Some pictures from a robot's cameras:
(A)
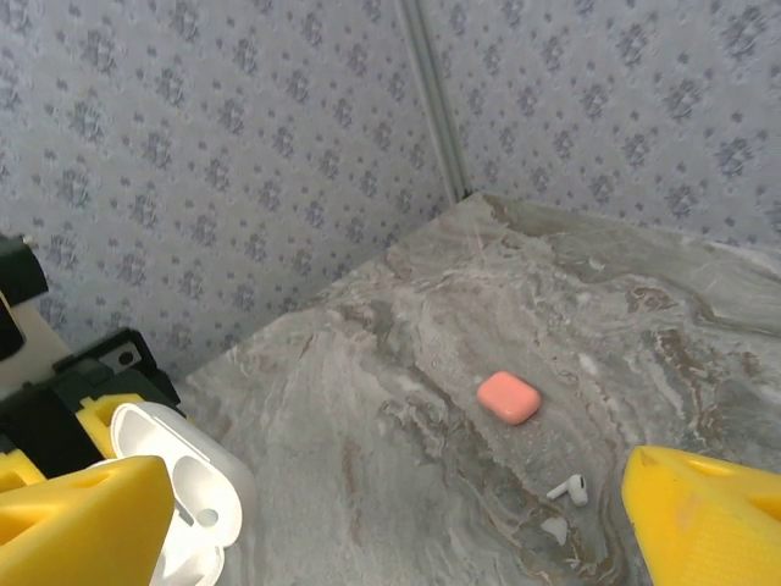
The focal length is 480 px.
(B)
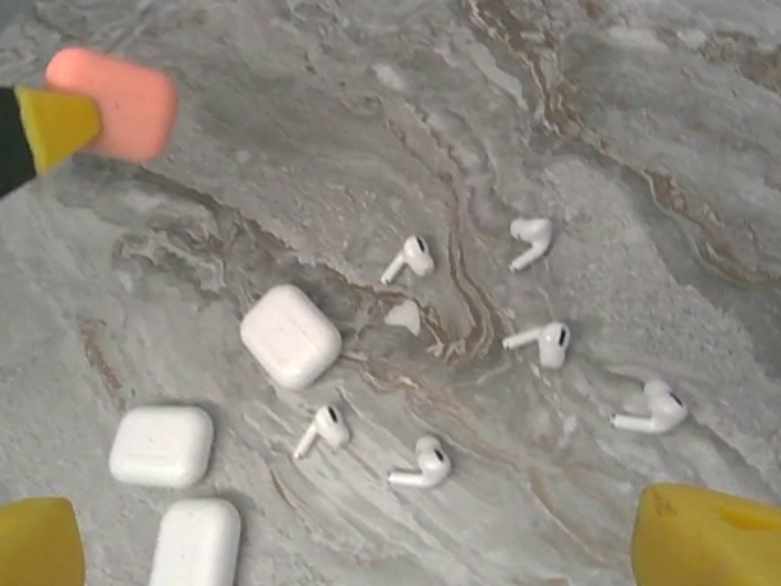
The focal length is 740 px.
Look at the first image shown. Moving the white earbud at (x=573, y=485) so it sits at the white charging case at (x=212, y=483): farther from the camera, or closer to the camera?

closer

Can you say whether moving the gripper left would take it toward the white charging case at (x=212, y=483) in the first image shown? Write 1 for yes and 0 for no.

1

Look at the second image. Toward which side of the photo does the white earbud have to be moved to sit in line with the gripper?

left

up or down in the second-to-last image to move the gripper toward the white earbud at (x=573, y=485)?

down

